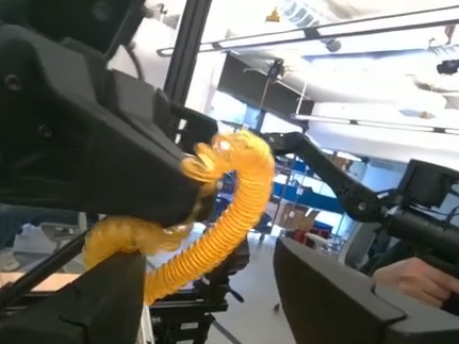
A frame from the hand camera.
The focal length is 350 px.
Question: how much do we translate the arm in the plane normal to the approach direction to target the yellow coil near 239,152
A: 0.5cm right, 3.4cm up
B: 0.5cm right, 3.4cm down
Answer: A

